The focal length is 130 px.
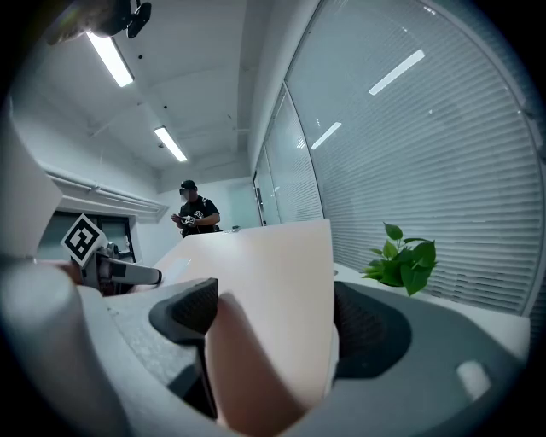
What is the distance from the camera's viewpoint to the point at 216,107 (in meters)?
2.037

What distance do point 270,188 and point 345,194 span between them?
5.187 feet

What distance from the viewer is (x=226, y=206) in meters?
3.777

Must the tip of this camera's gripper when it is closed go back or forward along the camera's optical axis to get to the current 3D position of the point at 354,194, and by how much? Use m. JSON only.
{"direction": "forward", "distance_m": 0.520}

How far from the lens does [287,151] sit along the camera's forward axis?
130.3 cm

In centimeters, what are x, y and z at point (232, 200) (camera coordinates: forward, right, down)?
(383.7, -125.8, -53.7)

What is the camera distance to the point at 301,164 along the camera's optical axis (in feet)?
3.538

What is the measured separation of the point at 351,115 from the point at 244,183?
3.764 metres

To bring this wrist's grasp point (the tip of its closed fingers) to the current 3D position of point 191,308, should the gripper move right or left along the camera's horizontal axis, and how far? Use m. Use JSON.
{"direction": "left", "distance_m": 0.040}

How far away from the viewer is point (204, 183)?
370.5 centimetres

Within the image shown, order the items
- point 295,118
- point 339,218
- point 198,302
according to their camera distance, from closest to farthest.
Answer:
point 198,302 < point 339,218 < point 295,118

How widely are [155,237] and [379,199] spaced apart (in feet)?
16.050

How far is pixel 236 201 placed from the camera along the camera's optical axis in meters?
3.861

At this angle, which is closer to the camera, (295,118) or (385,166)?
(385,166)

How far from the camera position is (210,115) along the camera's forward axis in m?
2.187

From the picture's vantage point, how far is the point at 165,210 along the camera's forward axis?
3.351 meters

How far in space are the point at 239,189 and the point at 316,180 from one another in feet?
11.057

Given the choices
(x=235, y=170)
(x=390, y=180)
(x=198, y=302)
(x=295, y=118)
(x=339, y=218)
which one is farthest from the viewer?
(x=235, y=170)

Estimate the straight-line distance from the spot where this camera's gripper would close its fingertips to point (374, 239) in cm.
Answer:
67.9

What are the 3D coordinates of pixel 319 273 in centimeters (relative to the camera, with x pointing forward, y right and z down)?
(8.4, 3.3, 3.9)

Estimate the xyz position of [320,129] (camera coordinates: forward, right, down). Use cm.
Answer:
(74.5, 31.9, -60.0)

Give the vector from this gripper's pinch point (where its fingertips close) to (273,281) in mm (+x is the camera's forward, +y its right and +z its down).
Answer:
(-15, 7, -5)

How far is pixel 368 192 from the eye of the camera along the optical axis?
54.3cm

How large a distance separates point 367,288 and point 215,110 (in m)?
3.312

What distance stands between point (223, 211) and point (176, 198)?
161.0 centimetres

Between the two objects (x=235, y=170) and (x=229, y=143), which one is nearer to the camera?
(x=229, y=143)
